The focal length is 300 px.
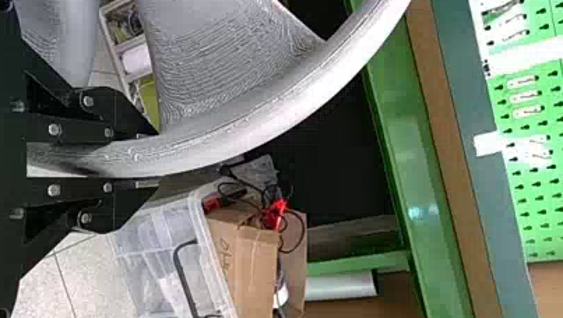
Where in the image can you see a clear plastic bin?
(164, 262)

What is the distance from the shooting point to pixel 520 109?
994 millimetres

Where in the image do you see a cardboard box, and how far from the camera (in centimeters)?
[243,262], 71.7 centimeters

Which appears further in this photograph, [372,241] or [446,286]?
[372,241]

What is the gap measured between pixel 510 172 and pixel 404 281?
563mm

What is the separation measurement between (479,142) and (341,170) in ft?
3.12

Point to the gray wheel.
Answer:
[289, 106]

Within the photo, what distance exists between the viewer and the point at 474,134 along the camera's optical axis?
27.5 cm

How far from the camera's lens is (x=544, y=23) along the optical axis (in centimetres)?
94.6

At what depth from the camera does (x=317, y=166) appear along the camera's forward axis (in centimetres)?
124.3

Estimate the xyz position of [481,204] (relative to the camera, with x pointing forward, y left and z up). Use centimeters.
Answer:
(28.2, -18.8, -4.3)

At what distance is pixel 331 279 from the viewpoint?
113.8 centimetres

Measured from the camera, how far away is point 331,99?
119.2cm

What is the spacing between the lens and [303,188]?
1272 millimetres

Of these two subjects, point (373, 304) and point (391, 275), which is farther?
point (391, 275)

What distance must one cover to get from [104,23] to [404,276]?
4.686ft

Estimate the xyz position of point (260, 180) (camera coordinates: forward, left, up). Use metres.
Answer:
(1.061, 0.074, -0.076)

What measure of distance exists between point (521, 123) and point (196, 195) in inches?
41.81

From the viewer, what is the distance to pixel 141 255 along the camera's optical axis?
0.79 metres

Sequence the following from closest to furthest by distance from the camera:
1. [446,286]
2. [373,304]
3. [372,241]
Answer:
[446,286]
[373,304]
[372,241]
